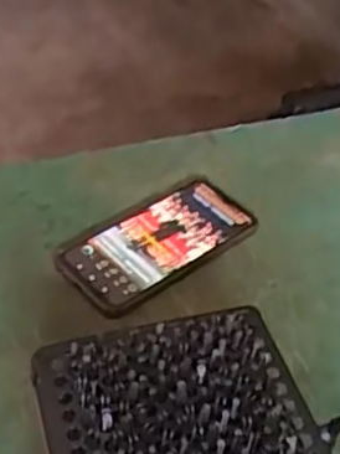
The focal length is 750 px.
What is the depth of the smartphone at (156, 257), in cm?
59.9
